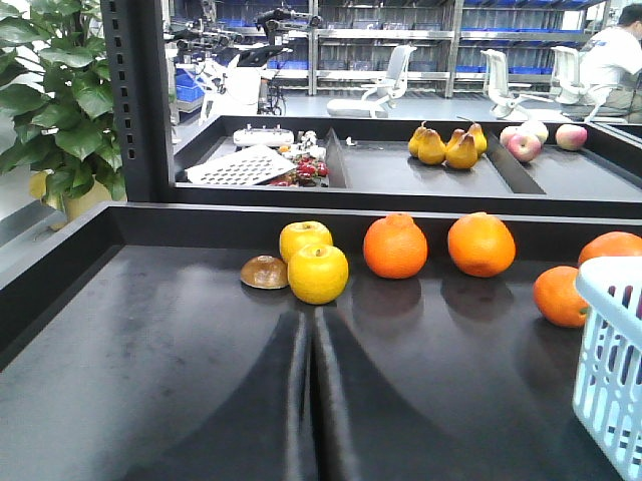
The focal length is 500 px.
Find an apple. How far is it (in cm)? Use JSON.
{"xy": [572, 135], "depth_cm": 147.6}
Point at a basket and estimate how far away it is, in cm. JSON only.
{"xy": [607, 395], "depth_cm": 43.1}
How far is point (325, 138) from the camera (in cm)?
159.1
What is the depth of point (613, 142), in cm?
138.1
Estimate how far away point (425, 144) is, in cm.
134.8
